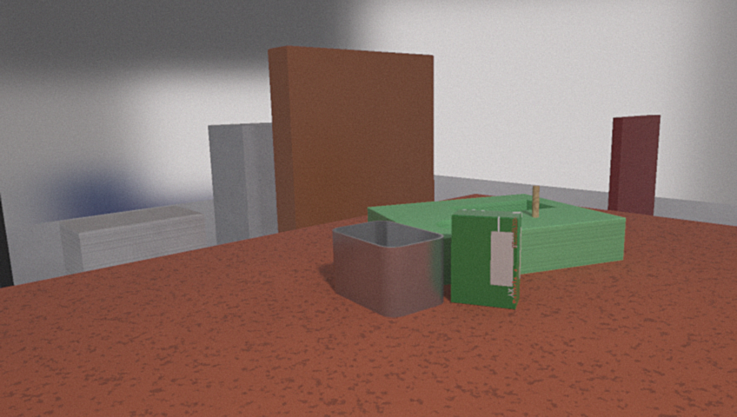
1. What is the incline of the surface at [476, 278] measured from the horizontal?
90 deg
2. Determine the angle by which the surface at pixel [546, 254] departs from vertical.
0 deg
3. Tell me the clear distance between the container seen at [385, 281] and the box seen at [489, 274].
0.6 cm
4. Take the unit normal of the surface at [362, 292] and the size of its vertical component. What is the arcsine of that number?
0 deg
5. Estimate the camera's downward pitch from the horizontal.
11 deg
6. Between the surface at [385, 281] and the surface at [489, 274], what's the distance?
8.0 cm
